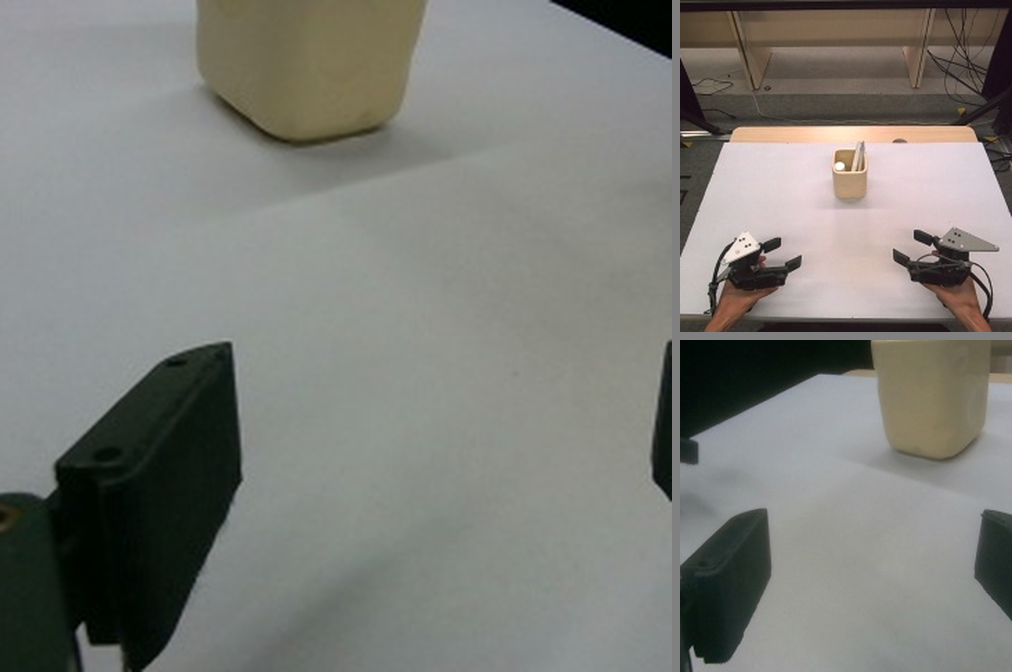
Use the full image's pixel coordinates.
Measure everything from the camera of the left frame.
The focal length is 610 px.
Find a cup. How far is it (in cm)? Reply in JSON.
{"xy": [311, 65], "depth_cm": 24.8}
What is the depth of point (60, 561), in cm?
6.1
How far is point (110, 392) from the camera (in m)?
0.16
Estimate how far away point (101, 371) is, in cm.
16.7
